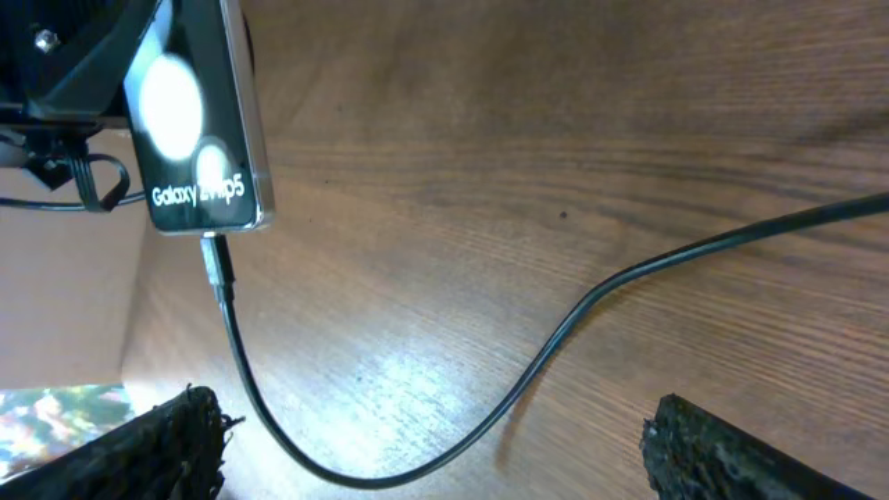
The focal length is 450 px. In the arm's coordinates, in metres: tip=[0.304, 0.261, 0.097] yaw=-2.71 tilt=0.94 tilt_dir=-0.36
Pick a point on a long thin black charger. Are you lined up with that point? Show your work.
Long thin black charger: pixel (853, 209)
Spot straight below the gripper: (636, 379)
Offset right in the image ≈ 0.069 m
Offset up in the image ≈ 0.054 m
Image right, in the arm's axes = (cos(yaw), sin(yaw)) = (cos(-2.71), sin(-2.71)) = (-0.908, -0.418)
Image up, in the arm's axes = (-sin(yaw), cos(yaw)) = (0.418, -0.908)
Move = offset right × image right + offset up × image up = 0.069 × (-0.908, -0.418) + 0.054 × (0.418, -0.908) = (-0.040, -0.078) m
New position = tip + move = (0.304, 0.261) + (-0.040, -0.078) = (0.264, 0.183) m
Distance to move = √((-0.040)² + (-0.078)²) = 0.088 m
Lined up (within 0.02 m)? 0.088 ≥ 0.02, so no
